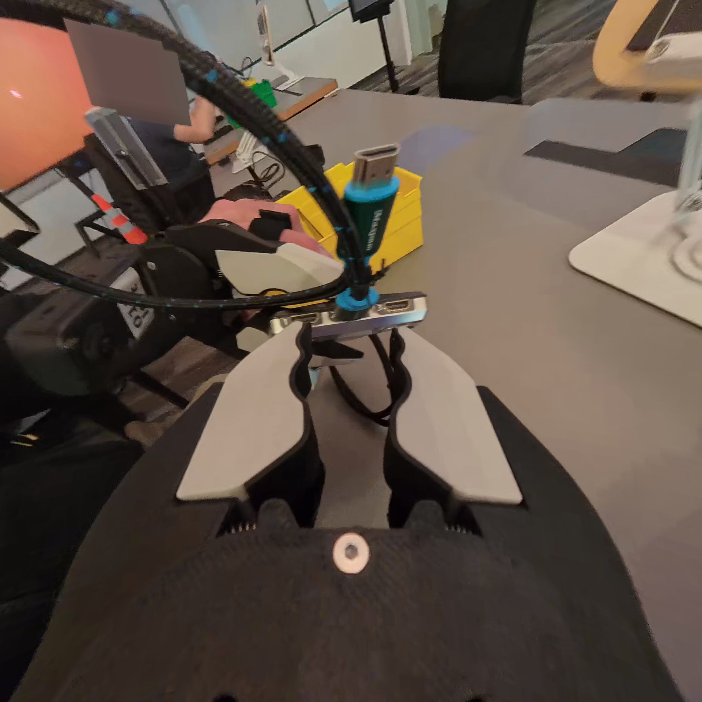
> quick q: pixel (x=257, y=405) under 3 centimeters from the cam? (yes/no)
no
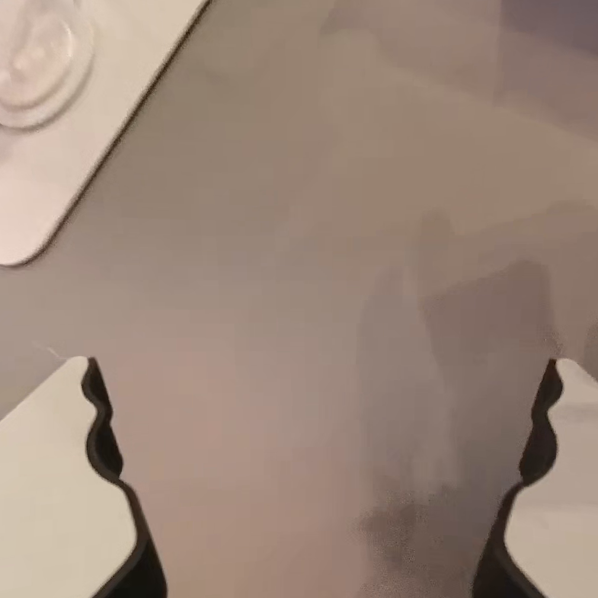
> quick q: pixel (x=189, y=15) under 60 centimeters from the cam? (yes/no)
yes
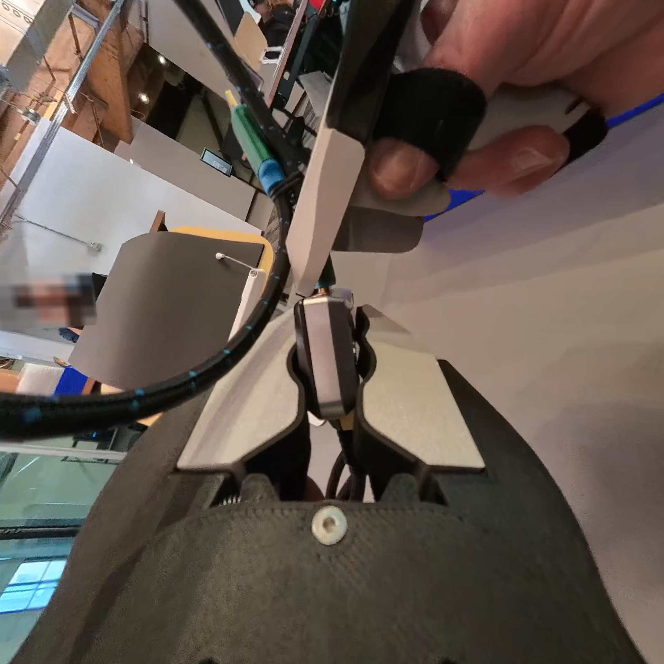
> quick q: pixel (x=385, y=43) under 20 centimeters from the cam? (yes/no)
yes
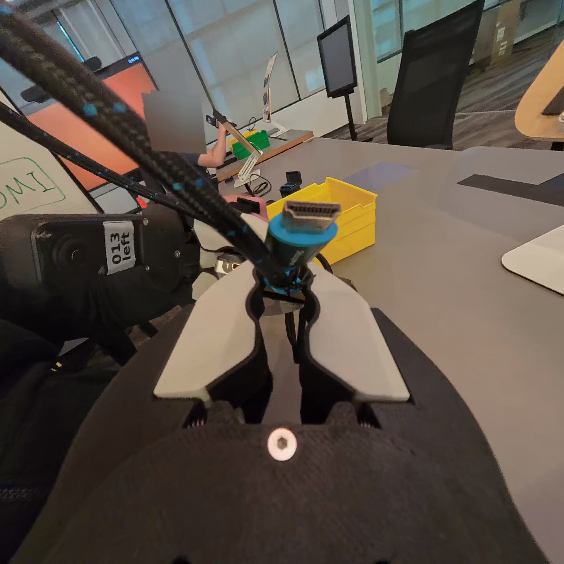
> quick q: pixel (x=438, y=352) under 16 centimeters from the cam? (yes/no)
no
